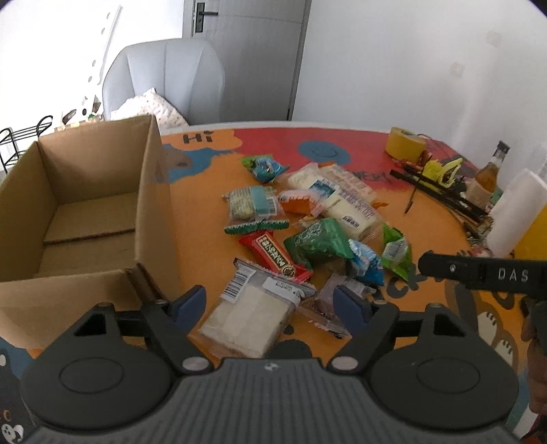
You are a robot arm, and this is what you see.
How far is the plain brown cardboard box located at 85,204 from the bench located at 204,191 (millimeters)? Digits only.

157

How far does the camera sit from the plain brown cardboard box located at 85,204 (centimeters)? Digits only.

25.2

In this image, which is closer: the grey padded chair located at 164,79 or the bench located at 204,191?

bench

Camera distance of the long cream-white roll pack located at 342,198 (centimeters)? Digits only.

27.8

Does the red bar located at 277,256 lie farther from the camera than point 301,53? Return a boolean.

False

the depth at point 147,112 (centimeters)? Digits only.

74.3

